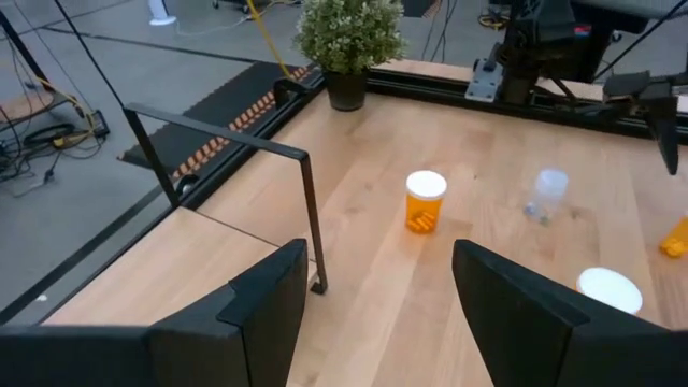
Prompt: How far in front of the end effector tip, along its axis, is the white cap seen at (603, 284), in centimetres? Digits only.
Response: 15.2

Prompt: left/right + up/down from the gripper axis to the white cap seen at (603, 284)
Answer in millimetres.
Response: right by 205, down by 112

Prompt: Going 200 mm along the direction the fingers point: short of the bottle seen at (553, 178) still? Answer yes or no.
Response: yes

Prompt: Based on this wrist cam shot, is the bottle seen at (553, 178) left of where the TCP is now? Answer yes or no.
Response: no

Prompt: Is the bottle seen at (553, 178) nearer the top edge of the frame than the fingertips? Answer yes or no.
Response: yes

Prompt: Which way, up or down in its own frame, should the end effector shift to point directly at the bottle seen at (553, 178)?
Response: down

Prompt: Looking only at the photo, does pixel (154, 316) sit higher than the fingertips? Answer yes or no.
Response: no

